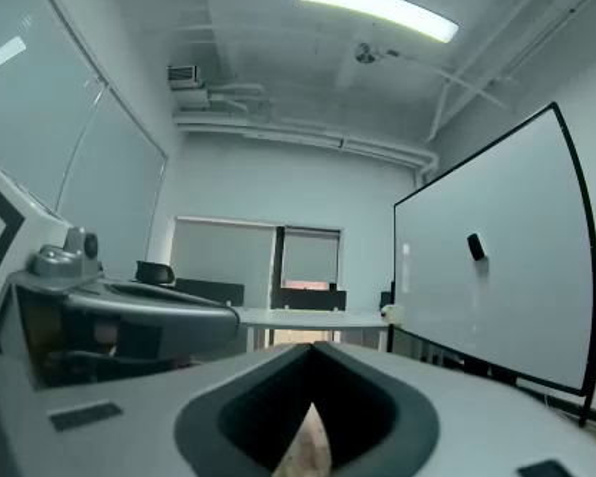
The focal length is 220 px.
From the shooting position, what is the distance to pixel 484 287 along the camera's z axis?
0.648 m

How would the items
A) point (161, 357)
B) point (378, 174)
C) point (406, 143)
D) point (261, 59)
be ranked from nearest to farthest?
point (161, 357), point (261, 59), point (406, 143), point (378, 174)

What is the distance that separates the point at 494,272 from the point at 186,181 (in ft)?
9.386

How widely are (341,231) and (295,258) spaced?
0.629 metres

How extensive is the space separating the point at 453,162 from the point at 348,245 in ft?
5.574

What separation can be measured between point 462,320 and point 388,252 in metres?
1.840

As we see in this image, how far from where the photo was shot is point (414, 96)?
2.167 meters

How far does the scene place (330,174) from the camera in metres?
2.572

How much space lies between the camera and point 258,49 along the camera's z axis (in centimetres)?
184.3

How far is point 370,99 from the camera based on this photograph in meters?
2.346

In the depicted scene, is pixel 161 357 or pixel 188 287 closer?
pixel 161 357

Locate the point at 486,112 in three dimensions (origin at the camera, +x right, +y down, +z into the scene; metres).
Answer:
(2.013, -1.364, 1.651)

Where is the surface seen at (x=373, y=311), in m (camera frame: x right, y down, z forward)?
(0.892, 0.878, 2.426)

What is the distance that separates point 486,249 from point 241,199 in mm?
2317

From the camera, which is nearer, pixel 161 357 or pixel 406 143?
pixel 161 357

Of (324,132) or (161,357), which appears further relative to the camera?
(324,132)

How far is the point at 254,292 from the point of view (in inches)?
95.24

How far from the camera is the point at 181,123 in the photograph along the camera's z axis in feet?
7.068

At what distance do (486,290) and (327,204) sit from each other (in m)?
2.021

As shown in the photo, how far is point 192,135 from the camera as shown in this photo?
2482 mm

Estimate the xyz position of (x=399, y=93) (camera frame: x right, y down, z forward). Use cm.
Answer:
(121.3, -176.8, 218.0)

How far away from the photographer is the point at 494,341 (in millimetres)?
558

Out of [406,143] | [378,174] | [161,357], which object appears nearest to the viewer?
[161,357]
